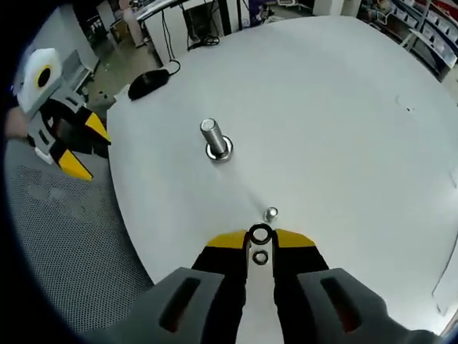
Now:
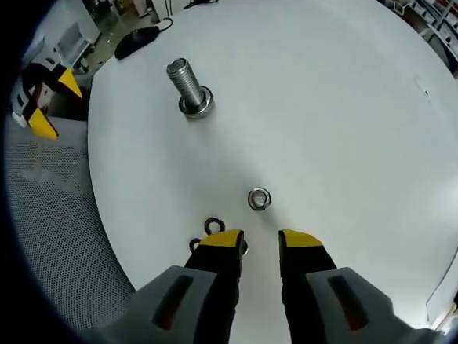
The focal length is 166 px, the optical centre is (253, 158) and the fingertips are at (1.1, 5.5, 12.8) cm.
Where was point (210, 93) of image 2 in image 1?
[230, 142]
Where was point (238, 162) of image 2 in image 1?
[255, 194]
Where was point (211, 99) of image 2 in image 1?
[231, 146]
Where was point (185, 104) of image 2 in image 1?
[210, 150]
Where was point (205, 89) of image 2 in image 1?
[226, 138]
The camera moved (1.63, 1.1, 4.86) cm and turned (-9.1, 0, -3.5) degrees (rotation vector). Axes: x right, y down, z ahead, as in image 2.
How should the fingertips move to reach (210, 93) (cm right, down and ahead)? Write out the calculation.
Match in image 1: (230, 142)
Lens distortion: too large to triangulate
Depth ≈ 15.4 cm
Right of the camera ≈ -4.3 cm
Down from the camera ≈ -6.5 cm
From the fingertips = (right, down, depth) - fingertips = (-4.3, -6.5, 15.4) - (1.1, 5.5, 12.8) = (-5.4, -12.0, 2.6) cm
Would the fingertips close on that exact spot? no
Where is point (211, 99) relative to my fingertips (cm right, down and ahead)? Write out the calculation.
Match in image 1: (231, 146)
Lens distortion: too large to triangulate
Depth ≈ 15.5 cm
Right of the camera ≈ -4.2 cm
Down from the camera ≈ -5.9 cm
From the fingertips = (right, down, depth) - fingertips = (-4.2, -5.9, 15.5) - (1.1, 5.5, 12.8) = (-5.3, -11.4, 2.7) cm
Would the fingertips close on that exact spot? no
